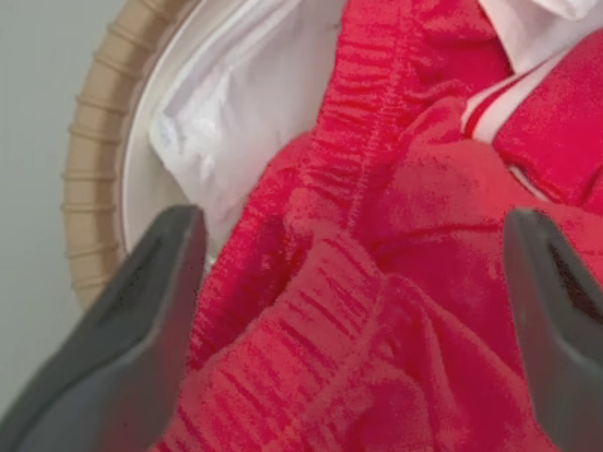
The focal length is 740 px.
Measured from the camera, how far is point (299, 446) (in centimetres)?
11.1

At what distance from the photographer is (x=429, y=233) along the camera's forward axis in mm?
151

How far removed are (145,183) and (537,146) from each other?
9.9 centimetres

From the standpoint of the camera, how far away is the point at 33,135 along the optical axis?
12.30 inches

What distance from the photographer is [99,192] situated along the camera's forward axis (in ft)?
0.509

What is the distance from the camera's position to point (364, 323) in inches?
4.75

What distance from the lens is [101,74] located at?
0.152m

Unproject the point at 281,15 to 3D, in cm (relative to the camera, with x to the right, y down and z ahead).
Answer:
(-0.4, -5.1, 17.5)

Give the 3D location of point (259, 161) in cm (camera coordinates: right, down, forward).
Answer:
(-1.0, -1.6, 18.3)

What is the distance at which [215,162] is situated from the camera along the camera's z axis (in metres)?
0.174

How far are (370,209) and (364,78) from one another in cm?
3.6

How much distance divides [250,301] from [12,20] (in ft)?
0.696

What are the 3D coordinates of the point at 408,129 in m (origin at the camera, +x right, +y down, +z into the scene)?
(0.026, -0.023, 0.173)

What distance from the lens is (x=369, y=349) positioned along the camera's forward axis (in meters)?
0.119

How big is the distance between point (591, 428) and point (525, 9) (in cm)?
14.6

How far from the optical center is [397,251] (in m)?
0.150
